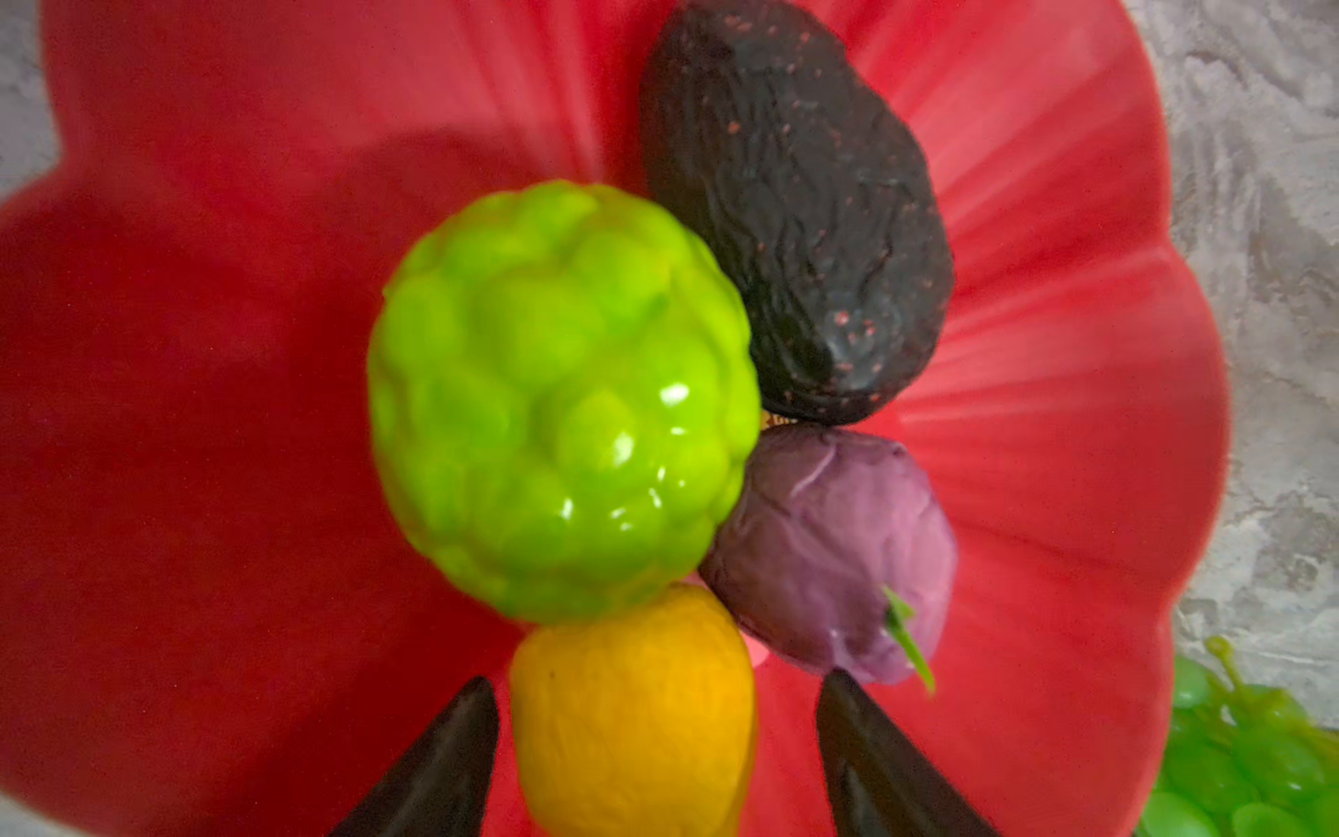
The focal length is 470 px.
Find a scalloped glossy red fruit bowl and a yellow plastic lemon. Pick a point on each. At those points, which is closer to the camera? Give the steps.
Scalloped glossy red fruit bowl: pixel (1050, 326), depth ≈ 13.2 cm
Yellow plastic lemon: pixel (630, 724), depth ≈ 8.1 cm
Comparison: 8.1 < 13.2
Answer: yellow plastic lemon
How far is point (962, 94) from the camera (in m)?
0.121
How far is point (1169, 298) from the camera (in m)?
0.120
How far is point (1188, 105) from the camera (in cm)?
19.2
